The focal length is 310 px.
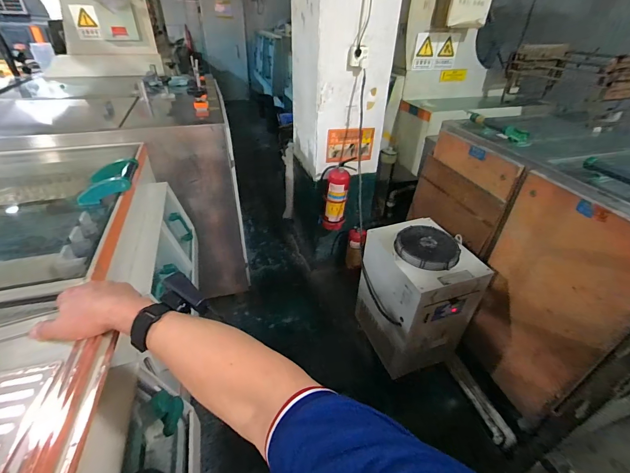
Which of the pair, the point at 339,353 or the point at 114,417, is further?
the point at 339,353

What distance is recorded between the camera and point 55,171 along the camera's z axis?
136.6 centimetres

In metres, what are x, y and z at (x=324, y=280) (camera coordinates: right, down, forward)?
(0.067, 0.320, 2.238)

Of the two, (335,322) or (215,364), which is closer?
(215,364)

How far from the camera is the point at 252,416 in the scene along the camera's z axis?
32.8cm

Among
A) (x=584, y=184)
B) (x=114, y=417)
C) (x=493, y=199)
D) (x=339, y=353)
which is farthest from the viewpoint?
(x=339, y=353)

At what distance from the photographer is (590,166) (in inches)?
41.55

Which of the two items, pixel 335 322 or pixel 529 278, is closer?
pixel 529 278

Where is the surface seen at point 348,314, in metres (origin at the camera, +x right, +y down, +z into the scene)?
(0.226, 0.533, 2.097)

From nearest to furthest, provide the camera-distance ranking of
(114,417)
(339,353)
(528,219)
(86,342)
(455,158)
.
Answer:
(86,342)
(114,417)
(528,219)
(455,158)
(339,353)

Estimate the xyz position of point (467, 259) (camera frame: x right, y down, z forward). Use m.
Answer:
(0.700, 0.106, 1.420)

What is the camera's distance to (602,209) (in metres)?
1.03

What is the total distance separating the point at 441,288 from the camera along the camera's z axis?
131.2 cm

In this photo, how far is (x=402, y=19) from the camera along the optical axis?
6.060ft

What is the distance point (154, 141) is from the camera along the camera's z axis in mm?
1410

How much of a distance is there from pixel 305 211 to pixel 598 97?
1.91 m

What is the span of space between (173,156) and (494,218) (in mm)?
1538

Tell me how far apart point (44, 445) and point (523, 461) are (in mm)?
1904

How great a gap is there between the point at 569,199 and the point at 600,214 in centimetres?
10.6

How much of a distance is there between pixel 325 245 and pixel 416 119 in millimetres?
1067

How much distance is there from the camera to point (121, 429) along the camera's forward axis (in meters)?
0.57

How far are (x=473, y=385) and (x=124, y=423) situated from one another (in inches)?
67.17

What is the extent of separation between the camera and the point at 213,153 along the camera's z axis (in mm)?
1539
